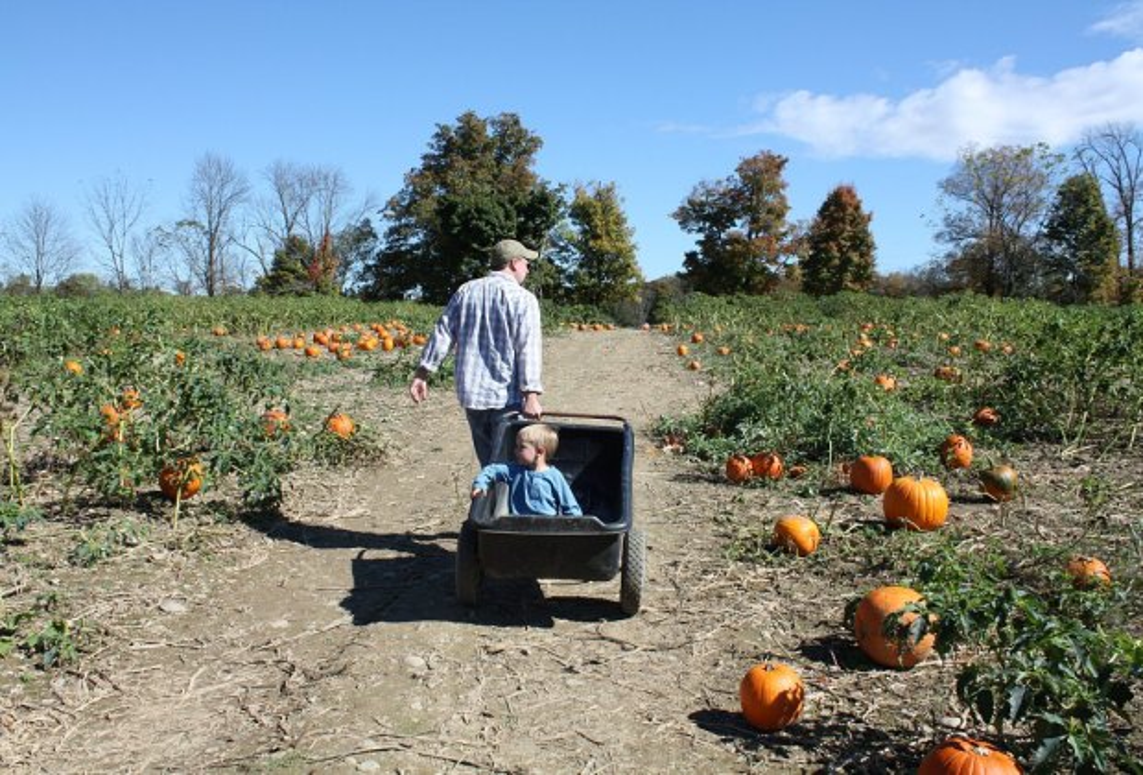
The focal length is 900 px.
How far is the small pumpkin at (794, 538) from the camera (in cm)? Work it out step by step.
Opposite edges: (773, 537), (821, 537)
Actual size ~ 27.8 cm
Apparent size = 821 - 773 = 48 px
Distance from the camera = focal length * actual size / apparent size = 900 * 27.8 / 48 = 521.2 cm
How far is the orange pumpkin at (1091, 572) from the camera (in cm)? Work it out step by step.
Opposite edges: (1067, 571), (1110, 572)
Actual size ~ 19.6 cm
Apparent size = sqrt((1110 - 1067)**2 + (572 - 571)**2) = 43 px
Distance from the camera = focal length * actual size / apparent size = 900 * 19.6 / 43 = 410.2 cm
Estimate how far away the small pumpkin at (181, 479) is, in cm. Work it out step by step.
Opposite edges: (158, 479), (204, 479)
Actual size ~ 28.8 cm
Apparent size = 204 - 158 = 46 px
Distance from the camera = focal length * actual size / apparent size = 900 * 28.8 / 46 = 563.5 cm
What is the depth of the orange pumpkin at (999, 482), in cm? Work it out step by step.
Opposite edges: (980, 480), (1018, 480)
Actual size ~ 25.1 cm
Apparent size = 1018 - 980 = 38 px
Distance from the camera = focal length * actual size / apparent size = 900 * 25.1 / 38 = 594.5 cm
